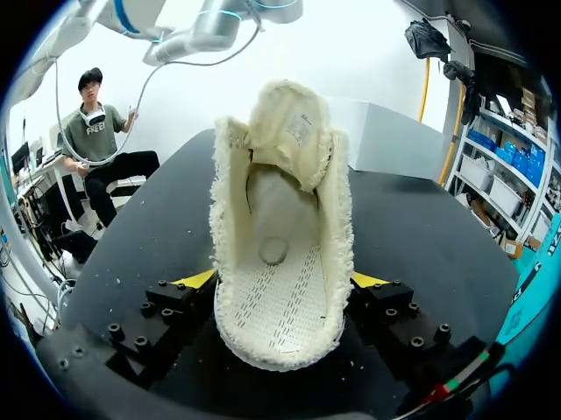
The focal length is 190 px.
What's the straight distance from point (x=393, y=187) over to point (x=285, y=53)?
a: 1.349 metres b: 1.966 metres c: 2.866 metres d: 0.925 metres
a: 1.349 metres
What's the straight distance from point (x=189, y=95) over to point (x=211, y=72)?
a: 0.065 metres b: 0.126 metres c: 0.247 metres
c: 0.247 metres
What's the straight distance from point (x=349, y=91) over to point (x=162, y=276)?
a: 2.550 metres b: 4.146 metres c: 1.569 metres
c: 1.569 metres
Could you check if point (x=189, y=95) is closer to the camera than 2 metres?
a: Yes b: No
a: Yes
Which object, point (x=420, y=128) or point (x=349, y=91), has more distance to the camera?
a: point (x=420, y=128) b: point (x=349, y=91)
b: point (x=349, y=91)
